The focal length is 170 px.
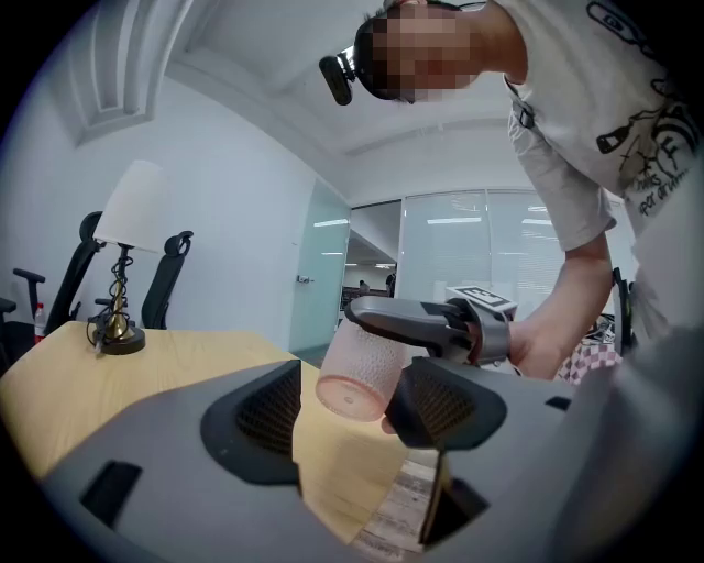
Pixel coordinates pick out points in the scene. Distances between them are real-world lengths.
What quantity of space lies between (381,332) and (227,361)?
37.4 centimetres

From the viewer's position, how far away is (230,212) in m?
1.167

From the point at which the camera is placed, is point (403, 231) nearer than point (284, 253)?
No

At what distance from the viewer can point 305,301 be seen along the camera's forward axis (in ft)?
6.443

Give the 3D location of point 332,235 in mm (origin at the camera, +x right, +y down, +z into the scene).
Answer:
(-315, -638, 2326)

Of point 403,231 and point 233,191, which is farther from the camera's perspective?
point 403,231

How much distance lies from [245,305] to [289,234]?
0.871m

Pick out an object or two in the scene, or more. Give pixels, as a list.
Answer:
- cup (360, 373)

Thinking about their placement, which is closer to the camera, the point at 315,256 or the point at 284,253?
the point at 284,253

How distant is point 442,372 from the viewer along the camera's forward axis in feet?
0.203

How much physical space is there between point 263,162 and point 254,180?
250mm

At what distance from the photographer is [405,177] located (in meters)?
2.046

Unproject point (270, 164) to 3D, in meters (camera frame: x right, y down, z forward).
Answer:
(-0.881, -1.208, 1.411)

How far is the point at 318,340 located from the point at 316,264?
40.73 inches

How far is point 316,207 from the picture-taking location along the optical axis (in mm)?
2024

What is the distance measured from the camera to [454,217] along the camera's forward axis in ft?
5.552

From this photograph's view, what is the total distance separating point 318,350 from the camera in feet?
7.105

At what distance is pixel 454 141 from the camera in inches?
66.49
